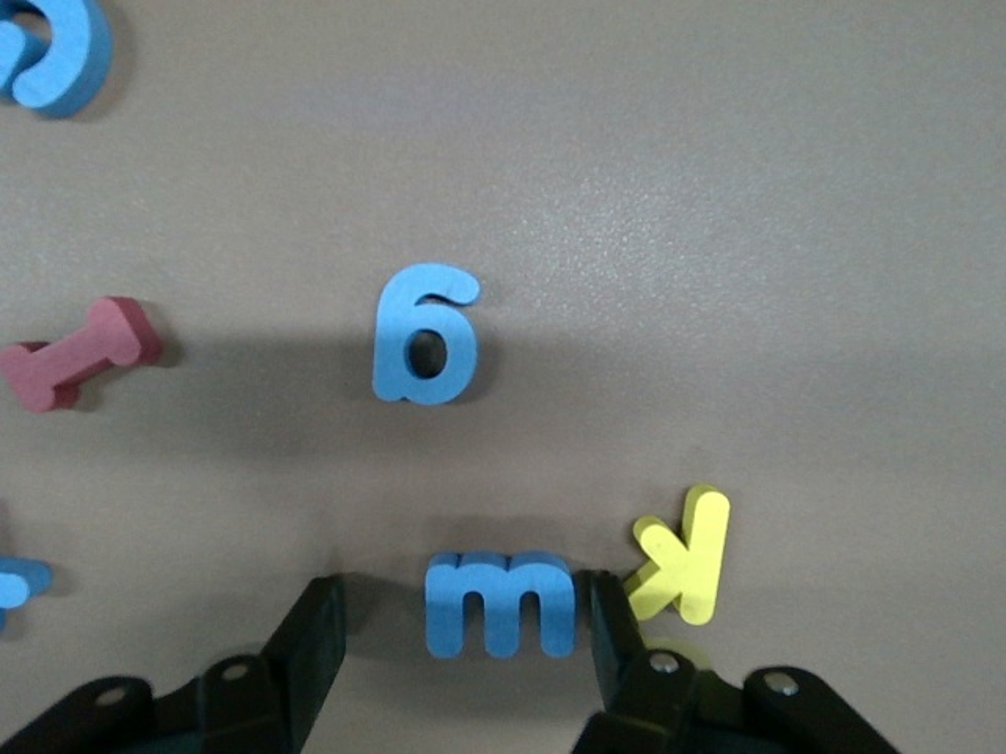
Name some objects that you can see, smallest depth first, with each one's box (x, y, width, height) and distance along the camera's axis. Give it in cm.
blue foam piece: [0, 0, 113, 118]; 13.4 cm
blue foam piece: [373, 262, 106, 143]; 13.9 cm
red foam letter: [0, 297, 162, 116]; 13.9 cm
blue foam piece: [426, 551, 149, 107]; 14.7 cm

